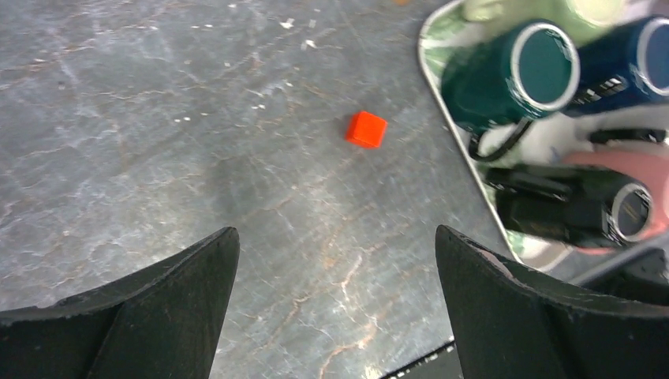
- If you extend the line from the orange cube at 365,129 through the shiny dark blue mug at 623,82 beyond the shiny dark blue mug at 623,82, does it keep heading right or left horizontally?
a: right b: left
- a: right
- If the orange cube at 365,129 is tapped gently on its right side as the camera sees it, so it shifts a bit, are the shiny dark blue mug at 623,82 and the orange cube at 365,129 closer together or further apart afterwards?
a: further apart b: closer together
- a: further apart
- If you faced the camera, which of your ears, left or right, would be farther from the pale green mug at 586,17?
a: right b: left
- a: right
